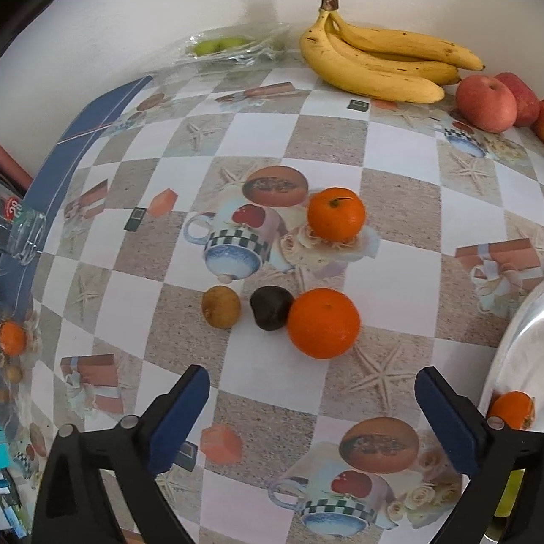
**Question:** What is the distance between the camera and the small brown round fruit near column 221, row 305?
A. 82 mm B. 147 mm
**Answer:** B. 147 mm

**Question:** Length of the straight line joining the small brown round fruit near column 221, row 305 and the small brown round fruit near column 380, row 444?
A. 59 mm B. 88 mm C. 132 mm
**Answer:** C. 132 mm

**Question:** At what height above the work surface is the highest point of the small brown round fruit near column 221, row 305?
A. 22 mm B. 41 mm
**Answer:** A. 22 mm

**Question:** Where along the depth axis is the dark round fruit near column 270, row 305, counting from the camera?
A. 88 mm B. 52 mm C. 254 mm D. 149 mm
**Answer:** D. 149 mm

